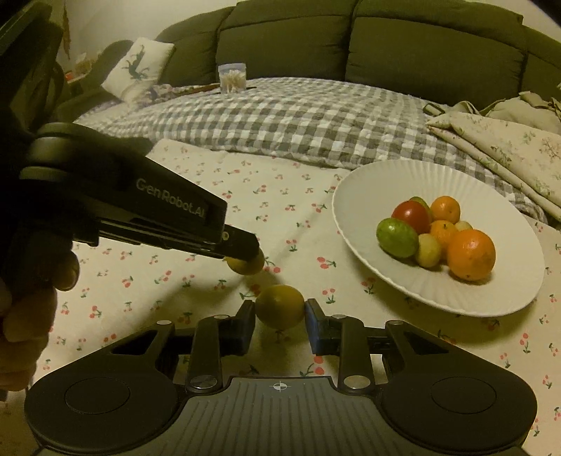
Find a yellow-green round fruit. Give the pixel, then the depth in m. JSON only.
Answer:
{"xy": [279, 306], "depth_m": 0.130}

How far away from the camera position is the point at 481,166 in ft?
0.869

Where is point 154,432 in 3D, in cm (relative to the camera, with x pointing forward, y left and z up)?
(3.7, 2.5, -3.8)

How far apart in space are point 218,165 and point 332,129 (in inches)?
7.12

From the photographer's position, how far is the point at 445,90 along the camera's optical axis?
0.538 metres

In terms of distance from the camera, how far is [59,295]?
204mm

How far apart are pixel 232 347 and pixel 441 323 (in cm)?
15.7

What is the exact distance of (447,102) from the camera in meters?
0.552

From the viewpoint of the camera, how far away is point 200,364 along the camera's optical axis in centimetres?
6.4

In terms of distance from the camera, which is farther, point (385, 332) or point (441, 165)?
point (441, 165)

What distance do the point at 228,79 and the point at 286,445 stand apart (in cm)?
69.6

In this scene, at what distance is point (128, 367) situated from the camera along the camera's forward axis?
56mm

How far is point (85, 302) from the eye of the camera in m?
0.199

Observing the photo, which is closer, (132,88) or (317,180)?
(317,180)

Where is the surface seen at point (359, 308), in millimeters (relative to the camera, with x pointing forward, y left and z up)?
(183, -57, -48)

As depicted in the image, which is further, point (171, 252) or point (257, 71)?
point (257, 71)

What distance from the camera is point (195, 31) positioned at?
2.916ft

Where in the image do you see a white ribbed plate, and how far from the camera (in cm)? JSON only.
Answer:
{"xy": [350, 196], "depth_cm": 23.3}

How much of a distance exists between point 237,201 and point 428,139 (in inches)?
10.76

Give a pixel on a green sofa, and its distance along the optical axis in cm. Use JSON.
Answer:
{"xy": [385, 46], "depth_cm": 59.3}
